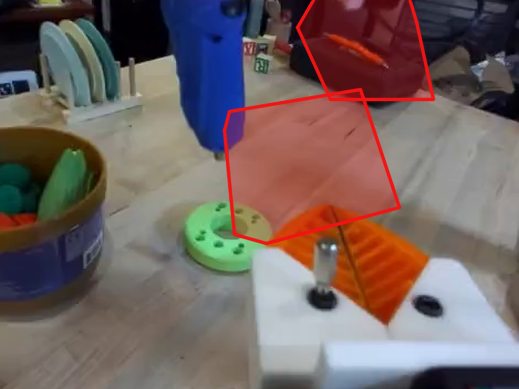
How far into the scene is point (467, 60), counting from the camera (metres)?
1.450 m.
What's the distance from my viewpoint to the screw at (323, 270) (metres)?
0.120 m.
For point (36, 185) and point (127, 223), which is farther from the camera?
Point (127, 223).
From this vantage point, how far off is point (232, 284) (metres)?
0.367 m.
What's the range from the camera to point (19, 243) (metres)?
0.250 m.
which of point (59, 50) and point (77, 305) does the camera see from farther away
Point (59, 50).
